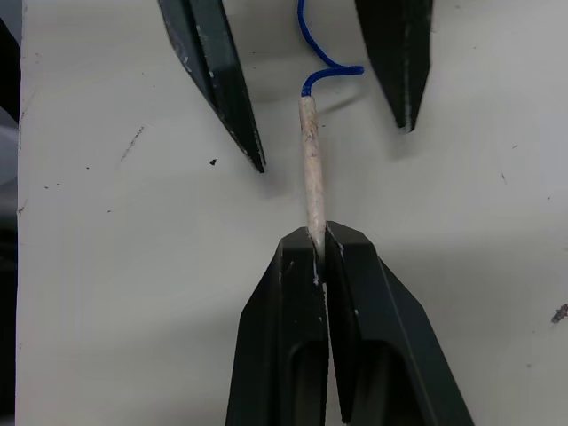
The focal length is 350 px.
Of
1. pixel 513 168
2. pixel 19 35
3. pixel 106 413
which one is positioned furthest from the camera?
pixel 19 35

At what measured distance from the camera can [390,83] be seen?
10.0cm

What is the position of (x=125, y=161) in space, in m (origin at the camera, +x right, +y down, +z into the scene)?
(-0.057, -0.018, 0.125)

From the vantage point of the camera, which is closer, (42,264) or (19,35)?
(42,264)

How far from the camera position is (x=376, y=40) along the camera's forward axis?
0.101m

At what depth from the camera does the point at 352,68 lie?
0.131 m

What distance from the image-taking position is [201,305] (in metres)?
0.105

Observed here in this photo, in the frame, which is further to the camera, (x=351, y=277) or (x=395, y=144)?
(x=395, y=144)

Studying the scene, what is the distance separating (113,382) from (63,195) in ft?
0.216

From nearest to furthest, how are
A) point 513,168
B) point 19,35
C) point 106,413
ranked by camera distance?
point 106,413 < point 513,168 < point 19,35

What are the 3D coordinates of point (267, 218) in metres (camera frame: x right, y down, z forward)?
(-0.005, 0.003, 0.113)

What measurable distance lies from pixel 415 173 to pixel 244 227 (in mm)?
60

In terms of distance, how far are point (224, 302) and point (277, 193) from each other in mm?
38

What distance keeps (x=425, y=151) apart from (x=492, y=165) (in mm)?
23

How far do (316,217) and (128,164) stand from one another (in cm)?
7.2

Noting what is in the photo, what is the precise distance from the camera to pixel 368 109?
127 millimetres

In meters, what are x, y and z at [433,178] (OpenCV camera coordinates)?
(0.051, -0.010, 0.116)

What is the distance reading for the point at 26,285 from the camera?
11.1 centimetres

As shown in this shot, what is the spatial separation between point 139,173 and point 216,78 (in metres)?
0.054

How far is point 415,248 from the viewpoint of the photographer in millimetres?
108

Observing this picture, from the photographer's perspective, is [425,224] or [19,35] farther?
[19,35]

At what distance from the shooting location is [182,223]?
0.115 m

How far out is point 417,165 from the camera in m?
0.118
